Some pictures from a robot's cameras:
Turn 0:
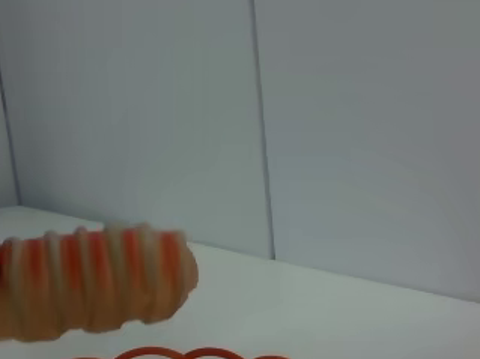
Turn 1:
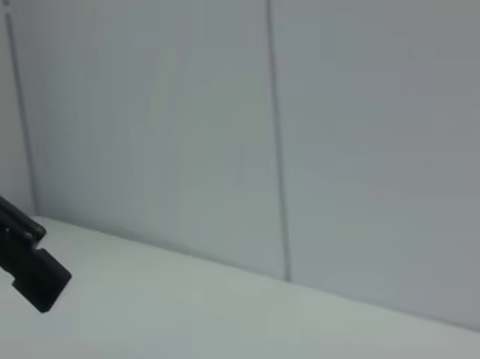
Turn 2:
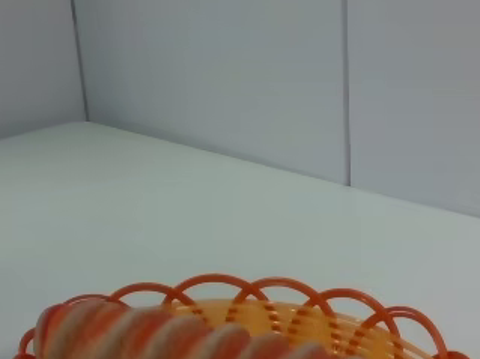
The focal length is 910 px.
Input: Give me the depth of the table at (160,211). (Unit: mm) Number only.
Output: 680
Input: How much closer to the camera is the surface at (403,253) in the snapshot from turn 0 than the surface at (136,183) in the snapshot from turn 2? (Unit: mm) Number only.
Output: 130
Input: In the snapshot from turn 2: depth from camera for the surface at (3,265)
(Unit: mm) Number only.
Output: 596
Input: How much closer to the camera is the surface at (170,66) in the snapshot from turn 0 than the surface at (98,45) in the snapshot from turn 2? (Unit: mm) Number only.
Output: 189
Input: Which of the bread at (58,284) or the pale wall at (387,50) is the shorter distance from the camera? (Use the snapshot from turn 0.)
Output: bread
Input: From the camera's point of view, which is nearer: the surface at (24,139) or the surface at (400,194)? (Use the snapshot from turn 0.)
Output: surface at (400,194)
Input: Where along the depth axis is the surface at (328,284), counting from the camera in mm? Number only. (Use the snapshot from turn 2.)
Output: 527
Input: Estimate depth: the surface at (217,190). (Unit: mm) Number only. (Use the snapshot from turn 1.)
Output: 742
